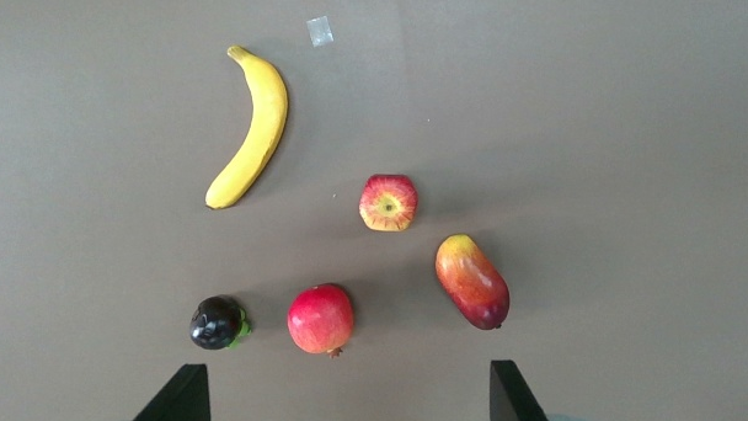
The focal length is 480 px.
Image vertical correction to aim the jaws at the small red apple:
up
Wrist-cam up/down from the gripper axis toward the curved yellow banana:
up
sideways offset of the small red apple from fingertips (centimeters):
1.7 to the right
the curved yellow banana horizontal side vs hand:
left
